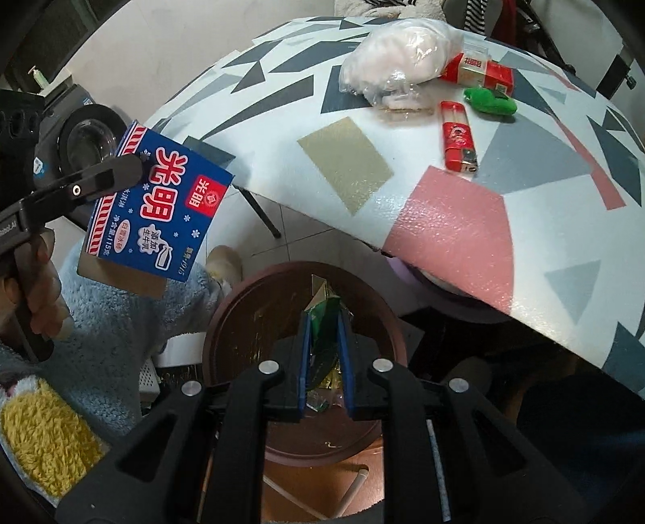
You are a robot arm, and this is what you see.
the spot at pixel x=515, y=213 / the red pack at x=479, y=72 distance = 16.7 centimetres
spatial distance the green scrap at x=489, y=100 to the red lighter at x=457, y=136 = 6.7 centimetres
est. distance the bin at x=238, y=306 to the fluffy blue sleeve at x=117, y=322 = 17.8 centimetres
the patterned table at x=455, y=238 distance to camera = 12.6 centimetres
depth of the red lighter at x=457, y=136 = 14.1 centimetres
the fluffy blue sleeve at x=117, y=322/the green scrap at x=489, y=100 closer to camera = The green scrap
